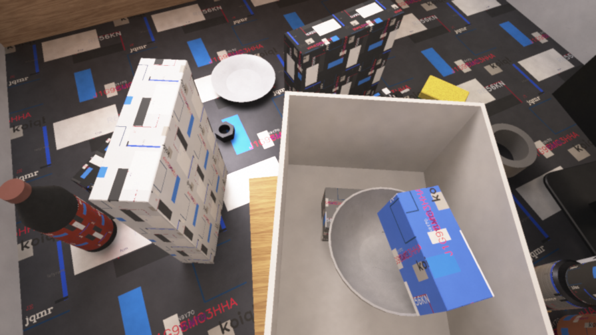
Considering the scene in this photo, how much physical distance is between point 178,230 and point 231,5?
2.482 ft

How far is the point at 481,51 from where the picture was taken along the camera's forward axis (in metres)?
0.841

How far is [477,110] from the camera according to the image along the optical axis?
46.8cm

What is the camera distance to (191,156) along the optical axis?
16.05 inches

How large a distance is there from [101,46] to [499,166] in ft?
3.035

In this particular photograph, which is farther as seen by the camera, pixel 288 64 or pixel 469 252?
pixel 288 64

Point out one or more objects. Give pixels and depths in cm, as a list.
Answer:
- box (342, 50): 49.6 cm
- plate (243, 78): 76.0 cm
- bottle (60, 215): 43.8 cm

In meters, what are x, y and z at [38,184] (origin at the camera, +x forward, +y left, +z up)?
(0.615, 0.516, -0.034)

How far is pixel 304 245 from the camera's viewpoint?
1.875 feet

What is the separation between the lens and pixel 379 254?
0.491m

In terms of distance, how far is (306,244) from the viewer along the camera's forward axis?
0.573m

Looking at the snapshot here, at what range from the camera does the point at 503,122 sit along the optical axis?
729 mm

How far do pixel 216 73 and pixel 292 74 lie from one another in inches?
12.02

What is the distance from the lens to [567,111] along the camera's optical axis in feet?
2.141

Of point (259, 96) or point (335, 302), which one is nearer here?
point (335, 302)

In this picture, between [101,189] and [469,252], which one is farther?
[469,252]

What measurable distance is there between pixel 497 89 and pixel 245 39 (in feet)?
2.175

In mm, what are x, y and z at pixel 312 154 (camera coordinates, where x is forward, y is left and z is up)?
(610, -30, 26)
